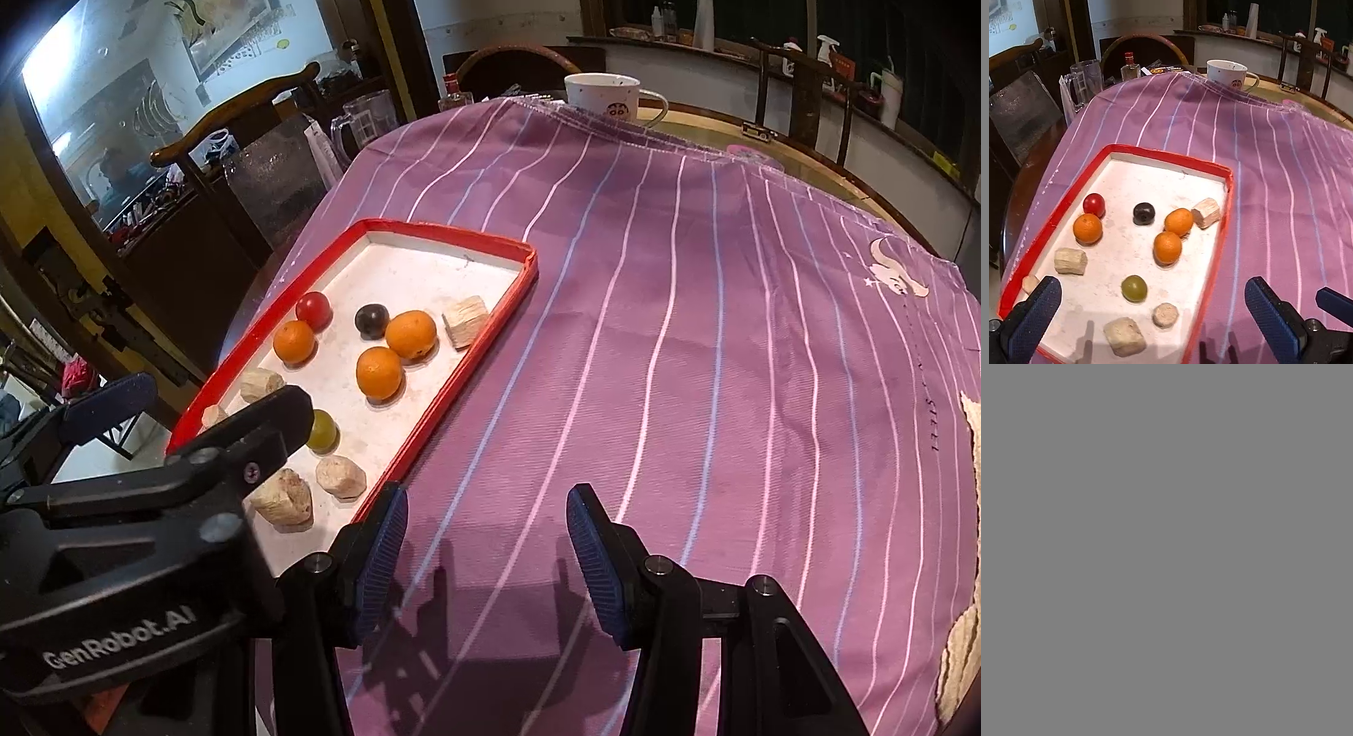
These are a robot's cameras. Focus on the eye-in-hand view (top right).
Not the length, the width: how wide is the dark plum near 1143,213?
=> 2.7 cm, roughly.
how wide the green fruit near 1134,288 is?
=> 2.6 cm wide.
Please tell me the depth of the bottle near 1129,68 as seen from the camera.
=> Approximately 56.2 cm.
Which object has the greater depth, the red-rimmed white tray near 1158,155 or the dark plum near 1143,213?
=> The red-rimmed white tray is more distant.
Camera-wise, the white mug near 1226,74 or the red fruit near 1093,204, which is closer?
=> The red fruit is nearer.
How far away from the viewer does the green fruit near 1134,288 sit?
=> 20.2 cm from the camera.
